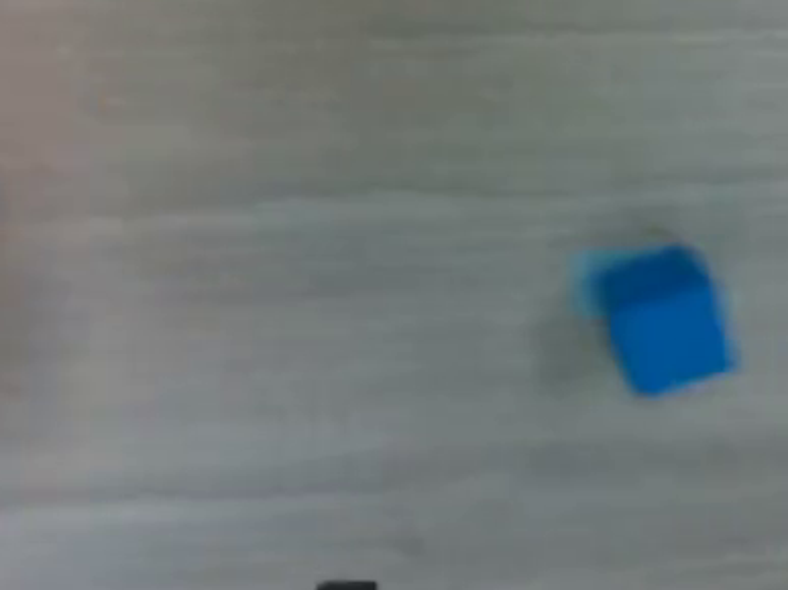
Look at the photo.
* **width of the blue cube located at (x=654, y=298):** 2.7 cm
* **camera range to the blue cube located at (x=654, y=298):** 29.6 cm
